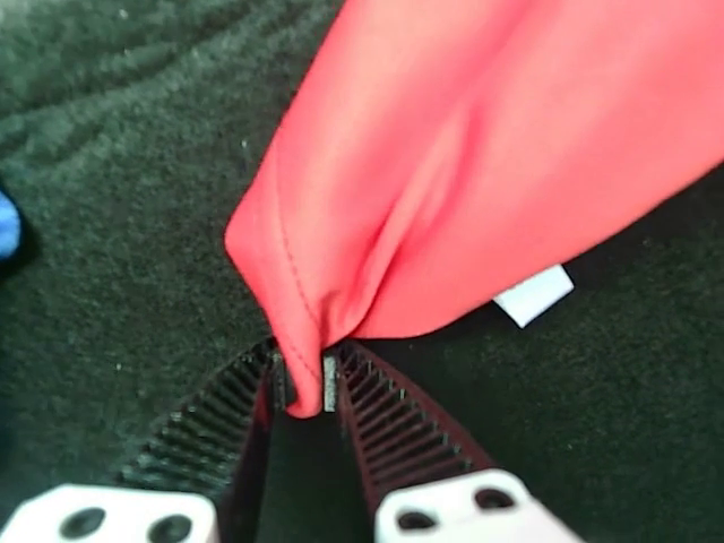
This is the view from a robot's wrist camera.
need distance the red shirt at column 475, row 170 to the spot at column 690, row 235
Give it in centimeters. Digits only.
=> 6.0
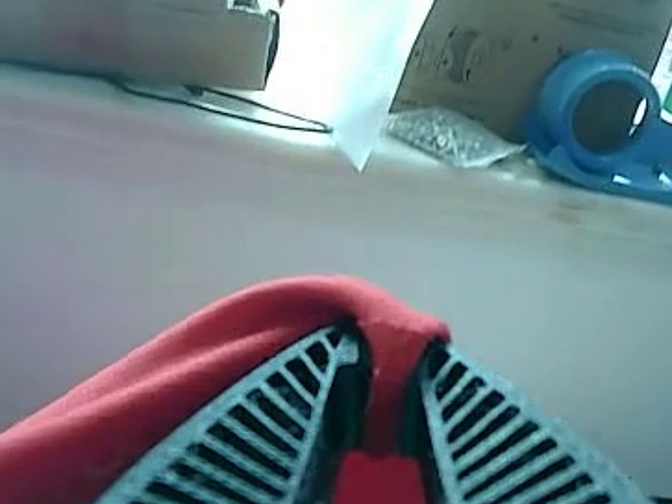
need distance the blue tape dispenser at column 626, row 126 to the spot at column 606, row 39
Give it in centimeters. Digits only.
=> 6.4
